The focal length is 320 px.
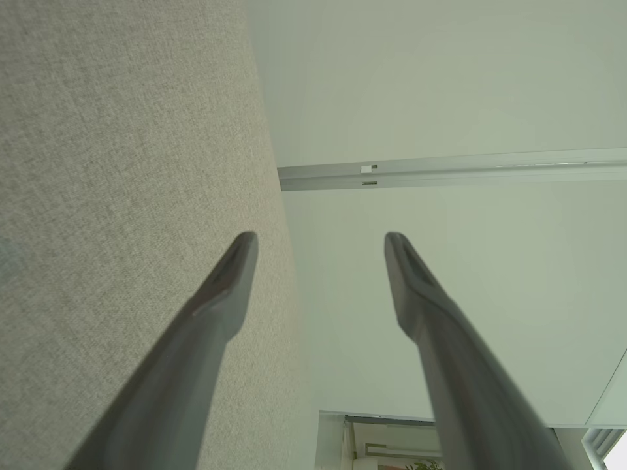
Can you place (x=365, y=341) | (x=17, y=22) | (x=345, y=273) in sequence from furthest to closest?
1. (x=365, y=341)
2. (x=345, y=273)
3. (x=17, y=22)

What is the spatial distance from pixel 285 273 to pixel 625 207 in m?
0.787

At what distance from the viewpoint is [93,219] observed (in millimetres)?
144

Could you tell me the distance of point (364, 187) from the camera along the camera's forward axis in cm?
77.9

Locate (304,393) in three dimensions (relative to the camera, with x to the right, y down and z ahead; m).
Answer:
(-0.014, 0.271, 0.550)

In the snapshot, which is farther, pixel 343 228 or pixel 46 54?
pixel 343 228

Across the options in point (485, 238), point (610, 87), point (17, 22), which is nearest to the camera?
point (17, 22)

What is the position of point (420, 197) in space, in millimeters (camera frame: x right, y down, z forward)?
(259, -91, 766)

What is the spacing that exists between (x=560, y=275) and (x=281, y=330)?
78.6cm

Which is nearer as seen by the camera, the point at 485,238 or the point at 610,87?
the point at 610,87

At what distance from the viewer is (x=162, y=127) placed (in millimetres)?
187

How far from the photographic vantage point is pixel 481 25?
562 millimetres

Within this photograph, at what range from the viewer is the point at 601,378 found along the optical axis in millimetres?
971

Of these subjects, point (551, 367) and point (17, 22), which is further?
point (551, 367)

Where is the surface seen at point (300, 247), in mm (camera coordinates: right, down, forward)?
(-37, 34, 906)

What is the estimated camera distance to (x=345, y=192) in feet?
2.608

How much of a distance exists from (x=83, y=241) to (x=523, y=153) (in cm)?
78.3

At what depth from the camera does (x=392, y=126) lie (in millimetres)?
682

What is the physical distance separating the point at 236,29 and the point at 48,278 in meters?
0.273

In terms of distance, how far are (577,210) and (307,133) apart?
641 mm

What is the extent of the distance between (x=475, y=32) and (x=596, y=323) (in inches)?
33.23

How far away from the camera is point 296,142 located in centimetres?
73.6

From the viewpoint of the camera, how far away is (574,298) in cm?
83.8
